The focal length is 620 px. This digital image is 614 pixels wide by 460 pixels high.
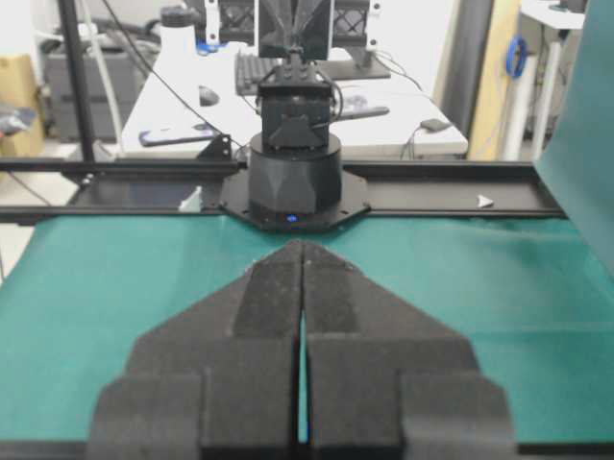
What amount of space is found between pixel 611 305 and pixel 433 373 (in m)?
0.649

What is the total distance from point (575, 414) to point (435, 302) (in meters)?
0.181

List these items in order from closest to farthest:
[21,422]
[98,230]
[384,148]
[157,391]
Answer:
[157,391] → [21,422] → [98,230] → [384,148]

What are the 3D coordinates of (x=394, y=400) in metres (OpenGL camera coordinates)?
(0.011, -0.022, -0.080)

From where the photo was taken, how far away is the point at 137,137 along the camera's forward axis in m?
1.146

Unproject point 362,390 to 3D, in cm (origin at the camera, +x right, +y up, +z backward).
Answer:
(0.7, -2.1, -8.3)

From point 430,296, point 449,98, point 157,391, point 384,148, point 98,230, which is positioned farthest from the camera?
point 449,98

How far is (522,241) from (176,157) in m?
0.628

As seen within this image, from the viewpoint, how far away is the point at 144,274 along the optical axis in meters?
0.688

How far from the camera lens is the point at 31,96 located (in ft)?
10.949

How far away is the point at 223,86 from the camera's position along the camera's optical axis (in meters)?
1.436

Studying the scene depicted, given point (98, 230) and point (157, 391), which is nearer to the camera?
point (157, 391)

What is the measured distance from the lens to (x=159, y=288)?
0.666 m

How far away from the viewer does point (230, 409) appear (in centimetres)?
7.9

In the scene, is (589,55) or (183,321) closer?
(183,321)

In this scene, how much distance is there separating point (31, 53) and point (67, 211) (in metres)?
2.957

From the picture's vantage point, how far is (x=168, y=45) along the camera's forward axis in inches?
51.49

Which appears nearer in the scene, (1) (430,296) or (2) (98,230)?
(1) (430,296)

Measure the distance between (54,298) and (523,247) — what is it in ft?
1.768

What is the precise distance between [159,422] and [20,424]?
1.586 ft

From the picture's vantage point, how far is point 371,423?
7.9 cm

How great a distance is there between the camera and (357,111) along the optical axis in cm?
131.3

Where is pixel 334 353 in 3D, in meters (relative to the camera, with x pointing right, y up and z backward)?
(0.004, -0.019, -0.098)
